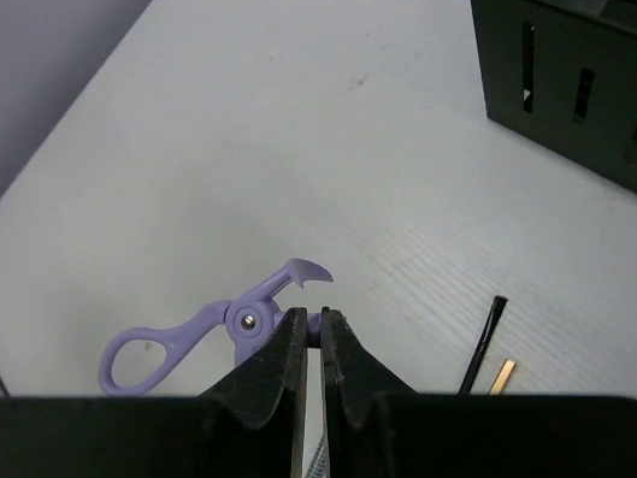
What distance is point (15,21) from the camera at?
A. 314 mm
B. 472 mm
B.
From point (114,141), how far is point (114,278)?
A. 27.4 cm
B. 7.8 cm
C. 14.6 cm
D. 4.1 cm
C.
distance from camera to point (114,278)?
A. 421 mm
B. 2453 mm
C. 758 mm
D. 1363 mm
A.
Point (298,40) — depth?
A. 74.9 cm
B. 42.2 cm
B.
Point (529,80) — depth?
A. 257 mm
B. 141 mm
A.
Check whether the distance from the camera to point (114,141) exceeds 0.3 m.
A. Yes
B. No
A.
